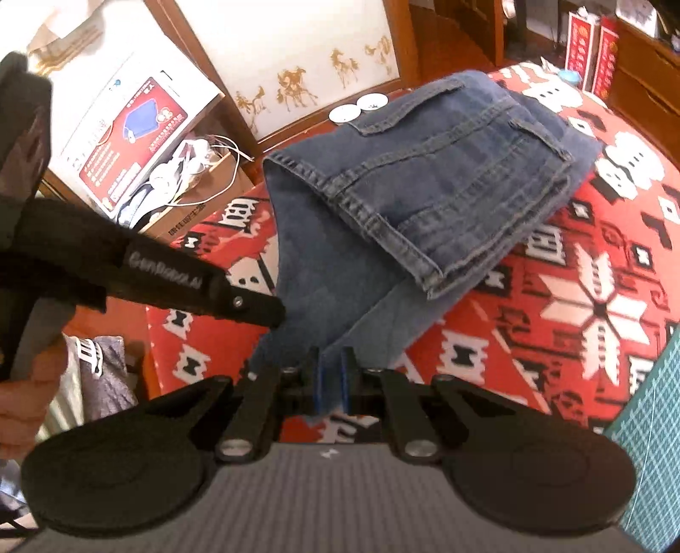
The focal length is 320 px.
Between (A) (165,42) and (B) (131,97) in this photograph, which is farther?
(B) (131,97)

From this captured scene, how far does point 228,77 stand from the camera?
3.193ft

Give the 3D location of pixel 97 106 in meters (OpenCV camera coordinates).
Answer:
(-0.819, -0.610, 0.766)

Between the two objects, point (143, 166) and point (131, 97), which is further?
point (143, 166)

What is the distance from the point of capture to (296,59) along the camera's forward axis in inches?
39.92

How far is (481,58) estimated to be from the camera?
1204mm

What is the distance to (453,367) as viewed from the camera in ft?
0.546

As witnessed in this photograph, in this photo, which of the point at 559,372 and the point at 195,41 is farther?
the point at 195,41

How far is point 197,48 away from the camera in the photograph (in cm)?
81.9

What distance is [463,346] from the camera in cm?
17.0

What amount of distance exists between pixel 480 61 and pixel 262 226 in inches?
65.03

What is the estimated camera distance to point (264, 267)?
240 mm

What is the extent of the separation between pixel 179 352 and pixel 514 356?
0.775 feet

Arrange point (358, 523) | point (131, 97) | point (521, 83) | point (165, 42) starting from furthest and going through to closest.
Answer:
point (131, 97) > point (165, 42) > point (521, 83) > point (358, 523)

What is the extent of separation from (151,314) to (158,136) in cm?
92.0

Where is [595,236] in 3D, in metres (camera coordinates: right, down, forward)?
(0.199, -0.031, 0.170)

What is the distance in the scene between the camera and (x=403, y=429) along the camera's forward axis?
0.202 feet

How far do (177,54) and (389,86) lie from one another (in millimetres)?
903

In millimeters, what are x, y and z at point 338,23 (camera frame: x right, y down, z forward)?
(42, -993, 931)

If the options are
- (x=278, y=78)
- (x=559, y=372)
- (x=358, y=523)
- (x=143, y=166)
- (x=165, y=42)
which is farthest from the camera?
(x=278, y=78)

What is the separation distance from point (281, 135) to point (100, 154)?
2.494 ft

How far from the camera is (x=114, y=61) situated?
0.680 metres

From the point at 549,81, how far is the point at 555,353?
33.7cm
